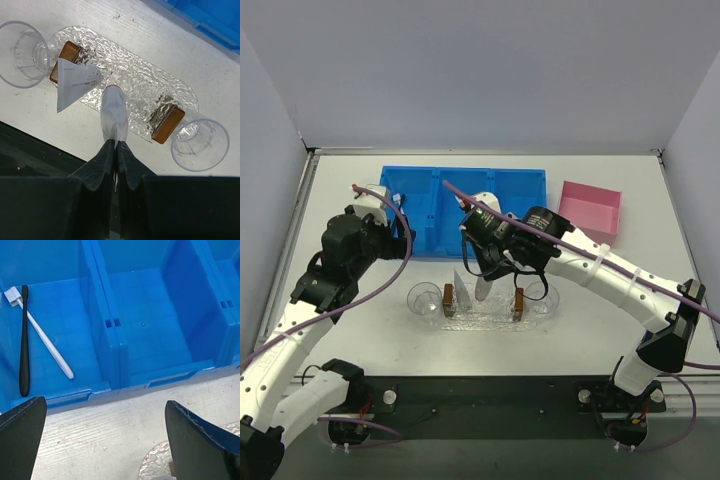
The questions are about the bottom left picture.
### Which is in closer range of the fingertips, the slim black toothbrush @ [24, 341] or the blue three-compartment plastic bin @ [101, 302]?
the blue three-compartment plastic bin

